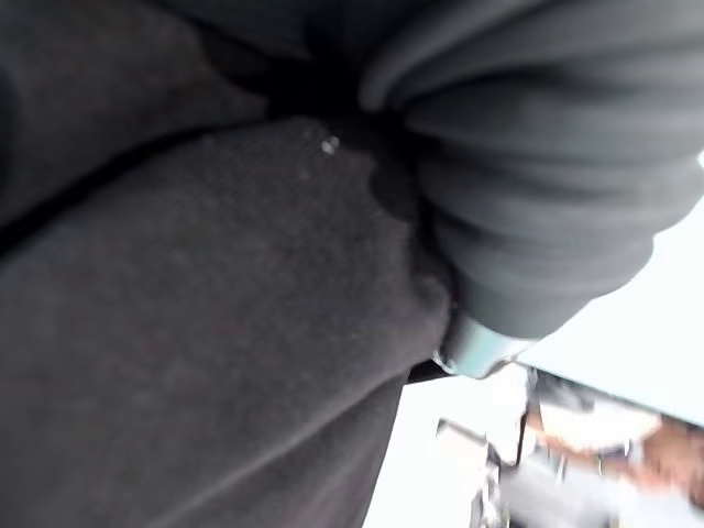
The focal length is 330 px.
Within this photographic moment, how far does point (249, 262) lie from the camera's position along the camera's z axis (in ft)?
0.202

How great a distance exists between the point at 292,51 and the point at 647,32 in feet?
0.196

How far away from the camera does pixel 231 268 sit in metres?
0.060

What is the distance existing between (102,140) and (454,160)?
0.065 metres

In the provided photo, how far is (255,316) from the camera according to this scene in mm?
61

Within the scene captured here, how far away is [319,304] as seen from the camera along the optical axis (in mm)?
65

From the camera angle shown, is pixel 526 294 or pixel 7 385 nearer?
pixel 7 385

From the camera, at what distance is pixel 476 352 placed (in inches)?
3.25

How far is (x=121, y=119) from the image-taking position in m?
0.061

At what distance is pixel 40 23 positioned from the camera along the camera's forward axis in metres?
0.052

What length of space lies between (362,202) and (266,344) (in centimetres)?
3.4

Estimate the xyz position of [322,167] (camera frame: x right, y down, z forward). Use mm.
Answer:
(-8, -22, 68)

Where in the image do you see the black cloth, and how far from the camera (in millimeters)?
(197,330), 57 millimeters

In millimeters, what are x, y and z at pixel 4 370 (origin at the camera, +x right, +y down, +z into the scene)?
(-51, 14, 47)

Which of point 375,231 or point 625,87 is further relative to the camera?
point 375,231

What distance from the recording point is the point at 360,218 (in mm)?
69

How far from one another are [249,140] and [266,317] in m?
0.034
